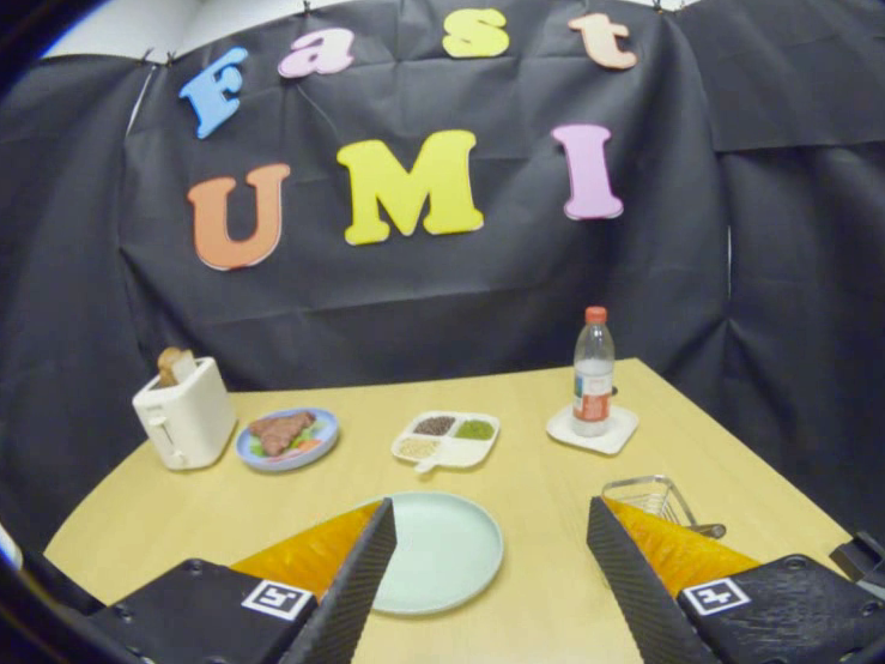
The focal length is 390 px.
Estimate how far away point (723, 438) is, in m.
0.527
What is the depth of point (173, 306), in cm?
78.4
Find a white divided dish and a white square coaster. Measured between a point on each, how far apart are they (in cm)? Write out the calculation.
White divided dish: at (446, 439), depth ≈ 60.9 cm
White square coaster: at (602, 444), depth ≈ 56.3 cm
Gap in the image plane ≈ 24.7 cm
Depth gap = 60.9 - 56.3 = 4.6 cm
Straight-line distance = √(gap in the image plane² + depth gap²) = √(24.7² + 4.6²) = 25.1 cm
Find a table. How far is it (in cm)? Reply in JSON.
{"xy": [550, 617], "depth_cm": 26.1}
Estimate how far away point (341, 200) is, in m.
0.856
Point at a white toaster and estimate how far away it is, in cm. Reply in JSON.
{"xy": [186, 415], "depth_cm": 45.3}
